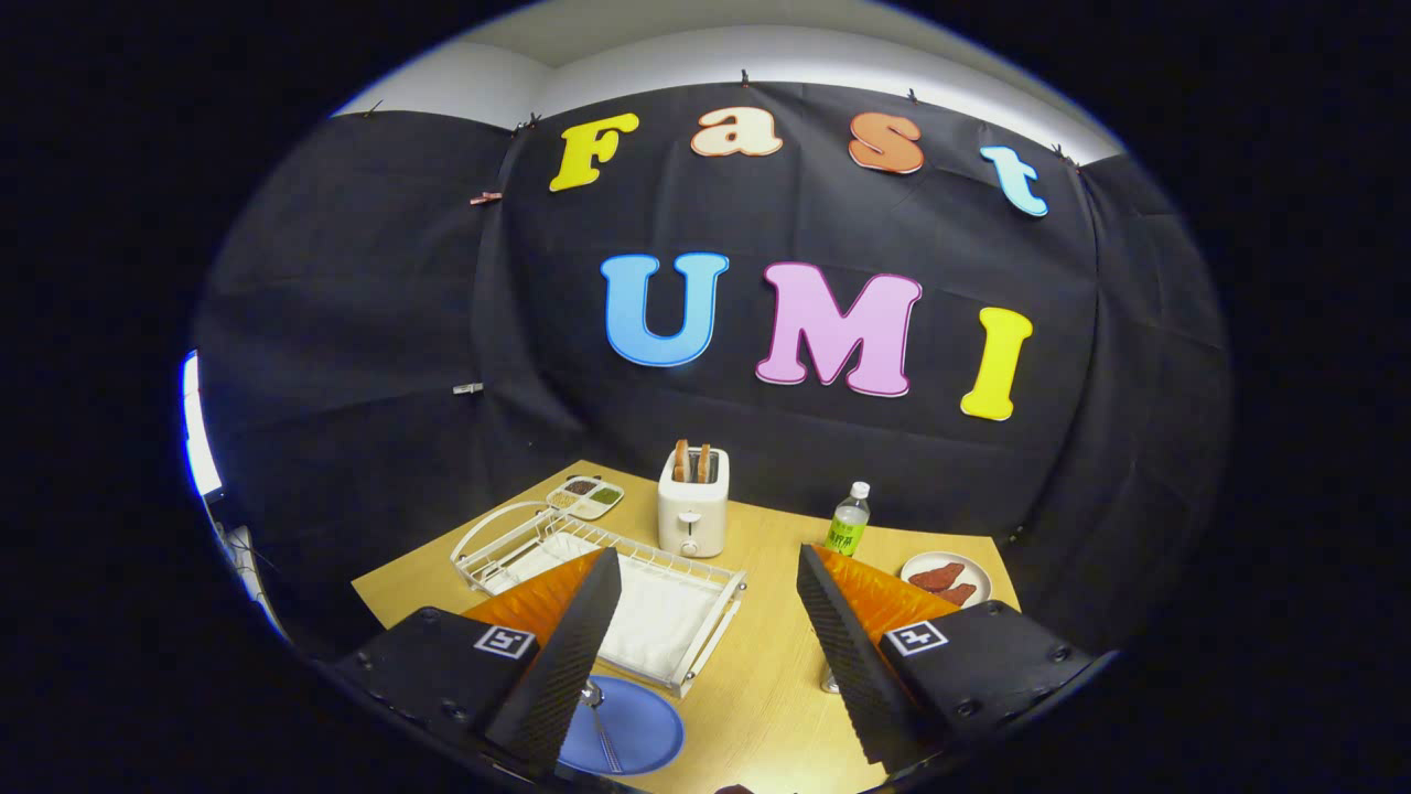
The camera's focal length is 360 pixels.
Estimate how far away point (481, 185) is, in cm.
74.0
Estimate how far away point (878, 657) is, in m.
0.064
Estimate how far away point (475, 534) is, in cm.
56.4
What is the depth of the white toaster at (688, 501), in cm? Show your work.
True size ~ 11.4 cm
Opposite edges: (658, 501), (726, 501)
Size in pixels = 726 - 658 = 68 px
Depth = focal length * true size / size in pixels = 360 * 11.4 / 68 = 60.4 cm
